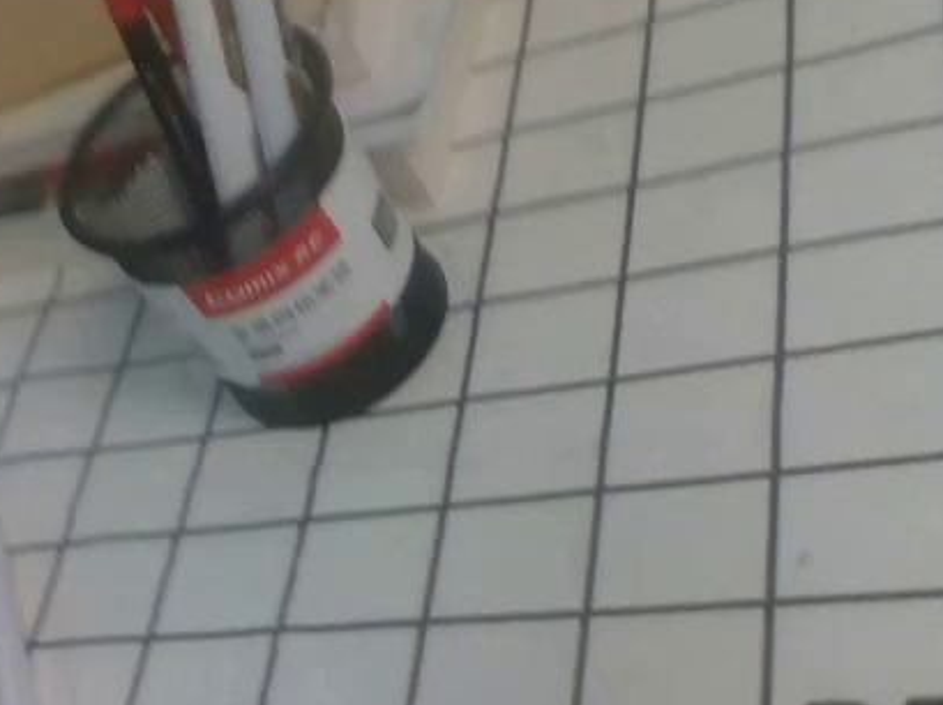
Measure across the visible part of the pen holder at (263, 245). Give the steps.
Physical span ≈ 7.7 cm
Opposite edges: (147, 300), (374, 177)
Span in pixels = √((374 − 147)² + (300 − 177)²) = 258 px
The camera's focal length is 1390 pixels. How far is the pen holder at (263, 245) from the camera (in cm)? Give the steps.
Distance from the camera = focal length × physical span / span in pixels = 1390 × 7.7 / 258 = 41.5 cm
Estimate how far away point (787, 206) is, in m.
0.42
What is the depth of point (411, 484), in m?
0.43
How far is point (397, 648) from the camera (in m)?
0.40
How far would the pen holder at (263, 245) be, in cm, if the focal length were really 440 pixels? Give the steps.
Distance from the camera = focal length × physical span / span in pixels = 440 × 7.7 / 258 = 13.1 cm
